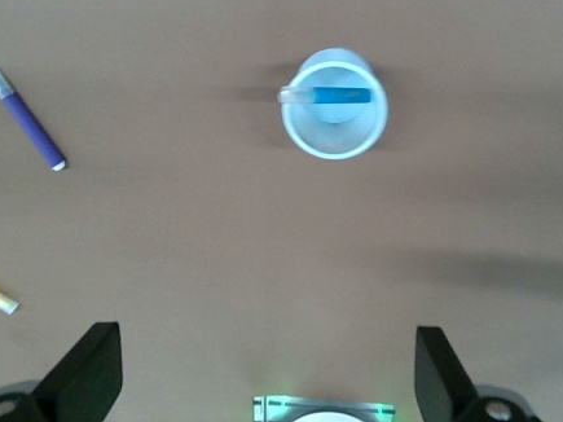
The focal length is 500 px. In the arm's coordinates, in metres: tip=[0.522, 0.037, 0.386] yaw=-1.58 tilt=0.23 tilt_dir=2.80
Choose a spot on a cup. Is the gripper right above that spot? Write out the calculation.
Cup: at (335, 141)
Spot straight below the gripper: (320, 91)
Error right in the picture ≈ 0.017 m
Error up in the picture ≈ -0.034 m
Picture right, in the arm's axes = (cos(yaw), sin(yaw)) = (cos(-1.58), sin(-1.58)) = (-0.009, -1.000)
Picture up, in the arm's axes = (-sin(yaw), cos(yaw)) = (1.000, -0.009)
Move = error right × picture right + error up × picture up = 0.017 × (-0.009, -1.000) + (-0.034) × (1.000, -0.009) = (-0.034, -0.017) m
Goal = tip + move = (0.522, 0.037) + (-0.034, -0.017) = (0.488, 0.020) m
Distance to move = √((-0.034)² + (-0.017)²) = 0.038 m
Lined up (within 0.02 m)? 0.038 ≥ 0.02, so no
